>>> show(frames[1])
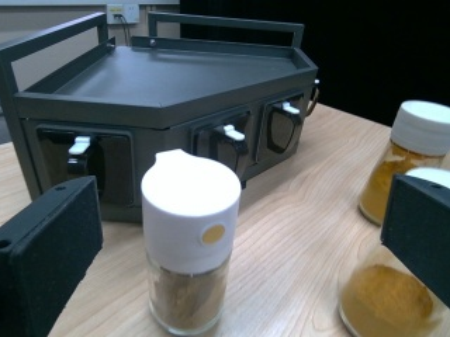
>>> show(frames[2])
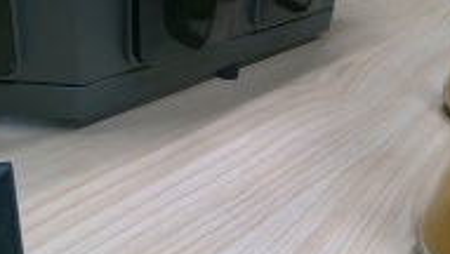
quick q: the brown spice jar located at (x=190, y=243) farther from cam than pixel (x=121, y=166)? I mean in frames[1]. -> no
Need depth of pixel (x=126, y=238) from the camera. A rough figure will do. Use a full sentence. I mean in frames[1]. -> The distance between the lens and pixel (x=126, y=238) is 331 millimetres.
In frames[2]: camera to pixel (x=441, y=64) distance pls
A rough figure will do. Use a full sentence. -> Along the camera's viewing axis, pixel (x=441, y=64) is 450 millimetres out.
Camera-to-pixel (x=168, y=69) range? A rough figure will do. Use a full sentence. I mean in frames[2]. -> Pixel (x=168, y=69) is at a depth of 338 millimetres.
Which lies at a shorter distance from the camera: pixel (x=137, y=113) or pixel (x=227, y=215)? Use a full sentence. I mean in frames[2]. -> Of pixel (x=137, y=113) and pixel (x=227, y=215), the shallower in depth is pixel (x=227, y=215).
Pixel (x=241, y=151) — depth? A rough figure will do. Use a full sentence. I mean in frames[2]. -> From the lens, pixel (x=241, y=151) is about 303 millimetres away.
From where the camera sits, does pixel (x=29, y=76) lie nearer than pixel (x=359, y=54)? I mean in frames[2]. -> yes
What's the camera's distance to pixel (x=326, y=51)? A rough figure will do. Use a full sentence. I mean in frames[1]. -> Pixel (x=326, y=51) is at a depth of 985 millimetres.
